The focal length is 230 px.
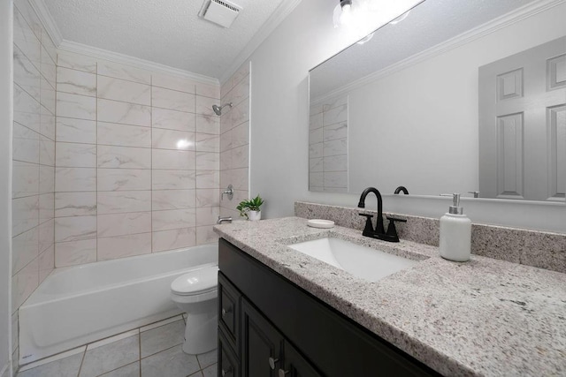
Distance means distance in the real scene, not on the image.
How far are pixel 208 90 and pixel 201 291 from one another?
2201 mm

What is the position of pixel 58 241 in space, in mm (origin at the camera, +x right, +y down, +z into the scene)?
(-1957, 463, 1970)

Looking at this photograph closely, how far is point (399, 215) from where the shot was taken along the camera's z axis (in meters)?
0.87

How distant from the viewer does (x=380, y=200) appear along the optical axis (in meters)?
0.90

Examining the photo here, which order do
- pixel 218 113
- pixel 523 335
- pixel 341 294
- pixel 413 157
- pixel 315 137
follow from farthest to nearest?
pixel 218 113, pixel 315 137, pixel 413 157, pixel 341 294, pixel 523 335

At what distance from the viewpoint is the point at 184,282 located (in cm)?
162

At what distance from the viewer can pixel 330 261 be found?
93 cm

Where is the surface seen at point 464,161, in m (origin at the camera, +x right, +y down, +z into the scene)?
(0.60, -0.09, 0.75)

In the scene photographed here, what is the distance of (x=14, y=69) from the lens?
131 cm

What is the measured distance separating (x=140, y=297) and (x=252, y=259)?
60.5 inches

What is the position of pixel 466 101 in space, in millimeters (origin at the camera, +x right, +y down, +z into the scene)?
(605, -286, 744)

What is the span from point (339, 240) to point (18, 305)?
6.36 feet

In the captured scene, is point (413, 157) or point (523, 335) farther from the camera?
point (413, 157)

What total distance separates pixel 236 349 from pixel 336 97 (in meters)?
1.24

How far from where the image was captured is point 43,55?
170 cm

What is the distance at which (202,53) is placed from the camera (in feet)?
6.93

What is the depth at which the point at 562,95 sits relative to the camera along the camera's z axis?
1.91ft

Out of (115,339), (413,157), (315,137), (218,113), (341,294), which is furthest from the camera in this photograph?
(218,113)

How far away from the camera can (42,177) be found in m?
1.72

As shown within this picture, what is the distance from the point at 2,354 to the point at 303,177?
1924 millimetres

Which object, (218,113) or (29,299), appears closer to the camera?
(29,299)

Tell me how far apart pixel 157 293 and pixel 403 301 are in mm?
2003

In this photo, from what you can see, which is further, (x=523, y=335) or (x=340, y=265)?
(x=340, y=265)
